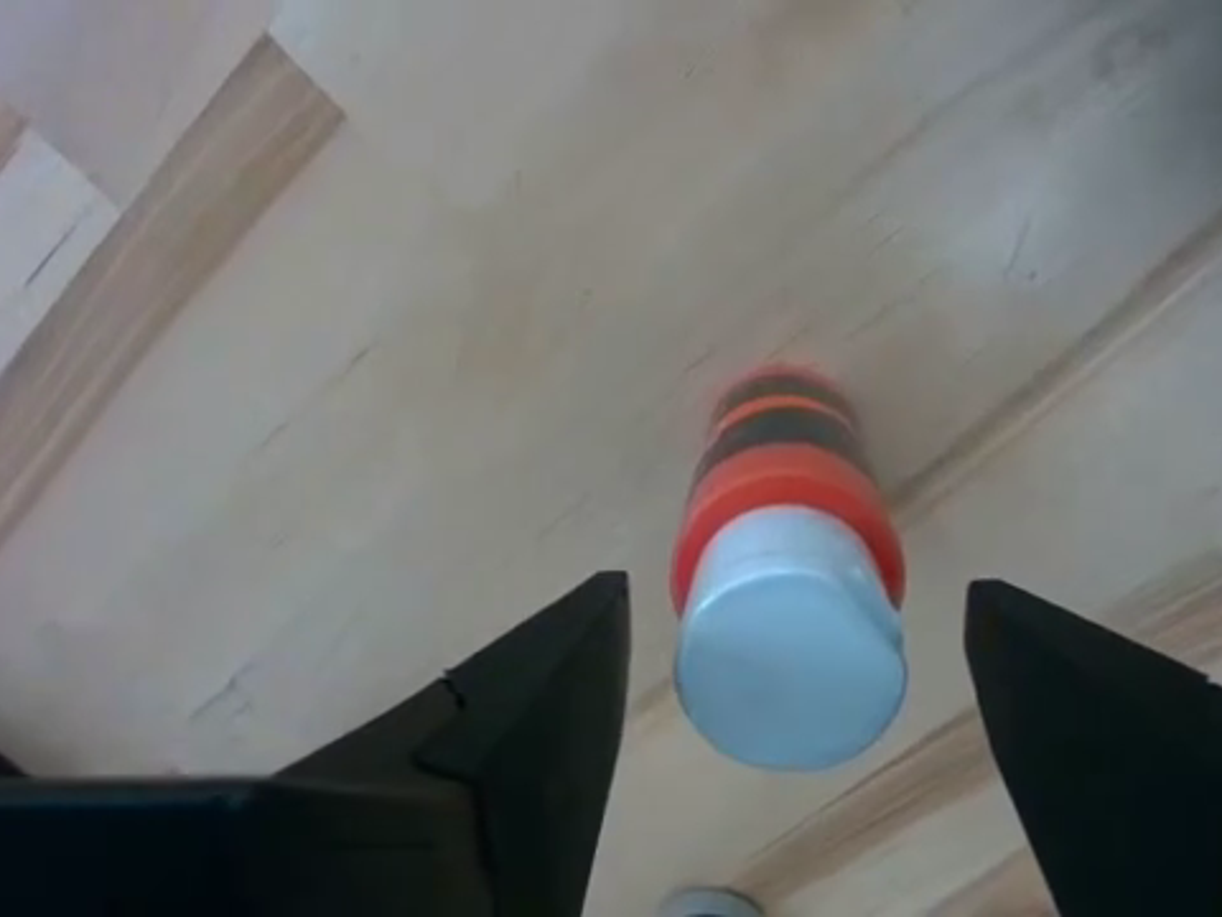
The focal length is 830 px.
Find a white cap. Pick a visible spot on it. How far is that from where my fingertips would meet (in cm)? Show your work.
Where the fingertips would meet: at (801, 610), depth ~ 11.0 cm
White cap: at (787, 673), depth ~ 9.3 cm
Ahead = object depth - fingertip depth = 9.3 - 11.0 = -1.7 cm
Right of the fingertips ~ -0.3 cm
Down from the fingertips ~ 0.4 cm
Total distance = sqrt(ahead**2 + right**2 + down**2) = sqrt((-1.7)**2 + (-0.3)**2 + 0.4**2) = 1.8 cm
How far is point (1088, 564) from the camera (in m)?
0.193
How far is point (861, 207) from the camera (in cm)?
17.2
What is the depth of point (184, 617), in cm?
21.2
